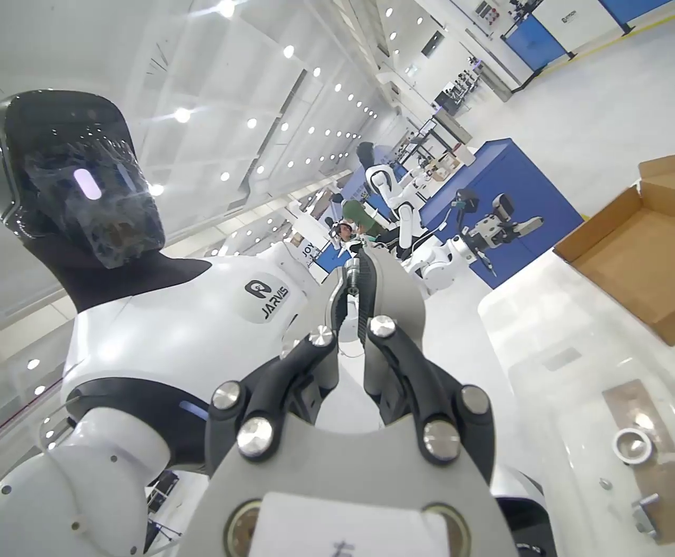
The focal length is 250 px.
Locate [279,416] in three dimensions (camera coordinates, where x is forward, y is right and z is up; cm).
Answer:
(6.3, -1.8, -3.9)

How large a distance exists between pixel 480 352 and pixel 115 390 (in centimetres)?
188.2

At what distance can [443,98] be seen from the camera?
5.906 m

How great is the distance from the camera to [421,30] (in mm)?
5559

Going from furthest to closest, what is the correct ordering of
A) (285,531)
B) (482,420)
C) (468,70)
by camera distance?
(468,70) → (482,420) → (285,531)

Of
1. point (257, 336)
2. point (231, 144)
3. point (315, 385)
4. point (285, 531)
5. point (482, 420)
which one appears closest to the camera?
point (285, 531)

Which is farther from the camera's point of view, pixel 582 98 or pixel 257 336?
pixel 582 98

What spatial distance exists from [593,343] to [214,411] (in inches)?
25.53

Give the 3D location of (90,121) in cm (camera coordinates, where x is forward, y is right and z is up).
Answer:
(26.9, -31.5, 17.7)

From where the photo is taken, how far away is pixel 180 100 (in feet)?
10.832

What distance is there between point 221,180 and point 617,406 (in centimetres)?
598.9

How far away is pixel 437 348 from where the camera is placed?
202.3cm

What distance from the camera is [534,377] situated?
50.8cm

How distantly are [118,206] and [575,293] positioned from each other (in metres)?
0.864

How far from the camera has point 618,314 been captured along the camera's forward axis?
46.0cm

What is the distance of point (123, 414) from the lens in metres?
0.211

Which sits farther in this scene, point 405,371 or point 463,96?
point 463,96

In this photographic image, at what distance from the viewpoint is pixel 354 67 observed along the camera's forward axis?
5.963 metres

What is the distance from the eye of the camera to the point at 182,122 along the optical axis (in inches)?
139.05

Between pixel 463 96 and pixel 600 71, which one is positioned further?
pixel 463 96

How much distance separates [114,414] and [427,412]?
29.5cm

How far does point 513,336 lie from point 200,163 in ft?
17.148

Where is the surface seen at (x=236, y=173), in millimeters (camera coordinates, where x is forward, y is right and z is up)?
(5297, -2413, 2009)
